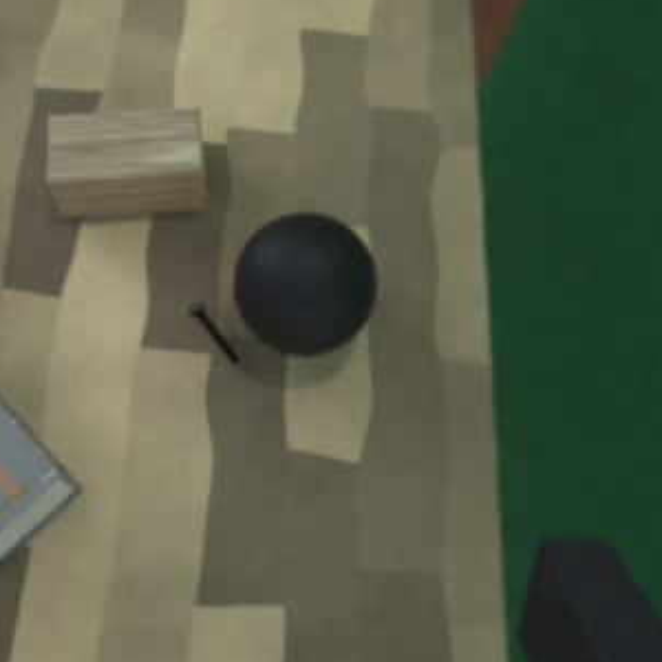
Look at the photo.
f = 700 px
(1) If you measured straight from the block at column 126, row 162 to the ball at column 305, row 283 with a ruler, what would you get?
Solution: 9.8 cm
(2) Is it the spot at column 442, row 362 or the ball at column 305, row 283 that's closer to the camera?
Solution: The ball at column 305, row 283
(3) What is the distance between the spot at column 76, row 129 and the bolt at column 215, row 334, measured point to point?
Solution: 10.4 cm
